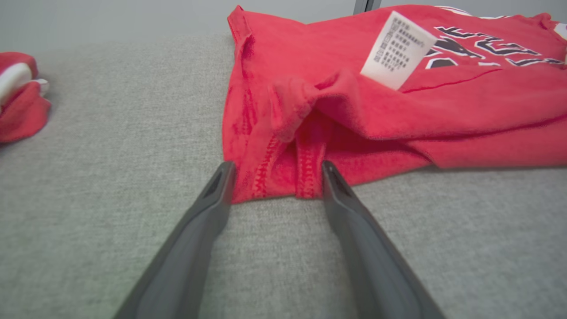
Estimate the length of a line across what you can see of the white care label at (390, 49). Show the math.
Physical size ≈ 2.4 cm
Endpoints: (375, 41), (417, 65)
Size in pixels = √((417 - 375)² + (65 - 41)²) = 48 px
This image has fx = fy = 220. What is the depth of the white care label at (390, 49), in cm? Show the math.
Distance from the camera = focal length · physical size / size in pixels = 220 · 2.4 / 48 = 11.0 cm
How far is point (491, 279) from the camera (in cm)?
7.7
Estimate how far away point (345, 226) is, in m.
0.073
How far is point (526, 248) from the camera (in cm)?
8.3
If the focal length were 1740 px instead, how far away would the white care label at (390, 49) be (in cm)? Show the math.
Distance from the camera = focal length · physical size / size in pixels = 1740 · 2.4 / 48 = 87.0 cm
